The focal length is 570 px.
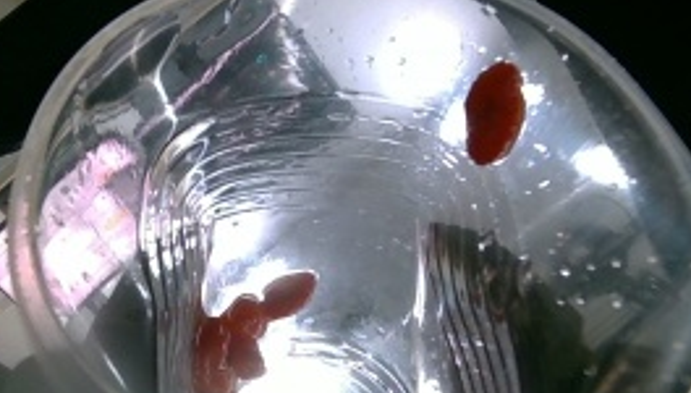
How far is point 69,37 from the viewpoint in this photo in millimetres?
862

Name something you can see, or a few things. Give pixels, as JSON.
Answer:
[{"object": "cup", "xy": [365, 247]}]

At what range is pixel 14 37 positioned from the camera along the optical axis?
83.1 centimetres

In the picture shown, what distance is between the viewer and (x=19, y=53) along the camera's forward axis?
0.833 meters

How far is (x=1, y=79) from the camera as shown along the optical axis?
0.820 m
